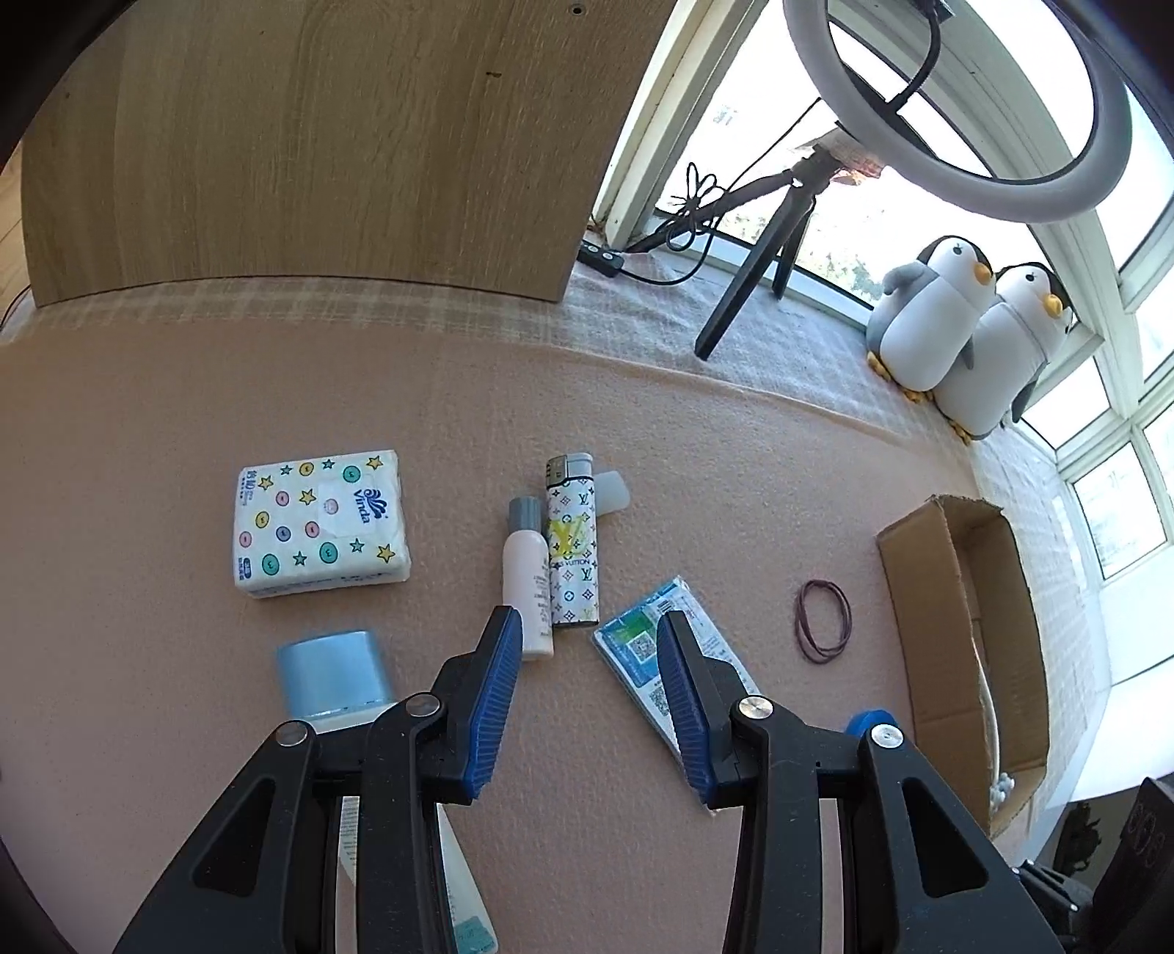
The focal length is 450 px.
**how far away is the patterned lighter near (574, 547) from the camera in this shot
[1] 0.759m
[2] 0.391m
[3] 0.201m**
3

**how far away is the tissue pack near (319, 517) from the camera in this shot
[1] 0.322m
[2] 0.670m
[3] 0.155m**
3

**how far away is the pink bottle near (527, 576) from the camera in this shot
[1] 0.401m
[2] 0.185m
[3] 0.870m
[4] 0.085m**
2

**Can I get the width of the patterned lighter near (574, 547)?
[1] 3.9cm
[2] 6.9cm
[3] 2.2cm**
3

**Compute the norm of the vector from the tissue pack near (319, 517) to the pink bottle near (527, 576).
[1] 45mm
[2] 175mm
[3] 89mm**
3

